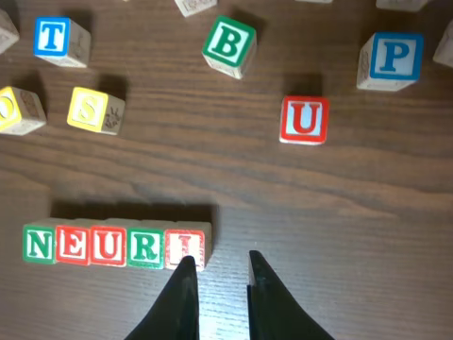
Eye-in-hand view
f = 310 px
Input: How far is the yellow cube near (95,116) laterally from where the fingertips are? Reply in plain English.
Output: 3.6 inches to the left or so.
Input: How far is the red-edged cube near (305,110) laterally from where the fingertips are? Reply in plain English.
Output: 2.4 inches to the right or so.
Input: In image space from the wrist cam, does the gripper go up or down toward the yellow cube near (95,116)? Reply in plain English.
Output: Shift up.
Input: How much farther forward along the tool axis is the red-edged cube near (305,110) than the fingertips? Reply in plain English.
Output: Looks like 5.2 inches.
Input: depth of the yellow cube near (95,116)
Reply in plain English.
Output: 9.2 inches, roughly.
